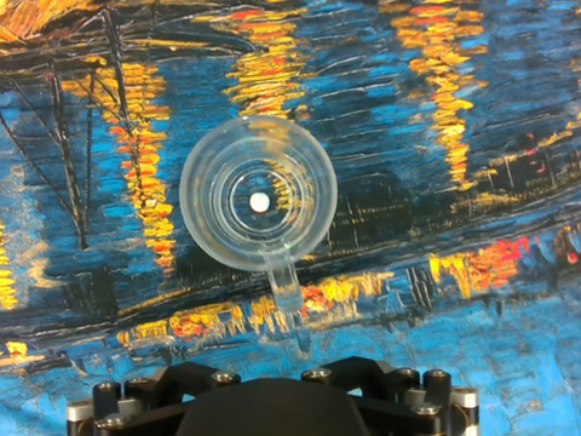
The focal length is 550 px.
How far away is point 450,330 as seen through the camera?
17.75 inches

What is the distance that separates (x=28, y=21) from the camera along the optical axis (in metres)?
0.438

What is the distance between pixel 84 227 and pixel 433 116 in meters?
0.298

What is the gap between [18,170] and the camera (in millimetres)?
438

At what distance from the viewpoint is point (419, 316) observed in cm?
45.0

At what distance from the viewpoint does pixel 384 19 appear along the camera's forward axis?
45.0 centimetres

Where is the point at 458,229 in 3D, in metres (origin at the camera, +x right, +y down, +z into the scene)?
(0.137, 0.009, 0.452)

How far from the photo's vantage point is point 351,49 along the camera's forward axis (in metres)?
0.449

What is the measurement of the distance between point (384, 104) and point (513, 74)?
108 mm

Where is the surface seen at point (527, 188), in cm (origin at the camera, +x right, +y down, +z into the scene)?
(19.3, -2.4, 45.4)

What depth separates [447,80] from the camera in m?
0.452

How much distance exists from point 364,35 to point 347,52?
1.9cm

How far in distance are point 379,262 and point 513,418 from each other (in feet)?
0.553

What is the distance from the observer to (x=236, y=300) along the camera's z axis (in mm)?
444

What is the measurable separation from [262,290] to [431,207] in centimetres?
15.4

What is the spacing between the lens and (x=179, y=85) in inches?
17.46

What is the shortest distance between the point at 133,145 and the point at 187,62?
3.16 inches

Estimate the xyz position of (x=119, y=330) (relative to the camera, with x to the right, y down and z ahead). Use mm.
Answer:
(-139, 91, 440)
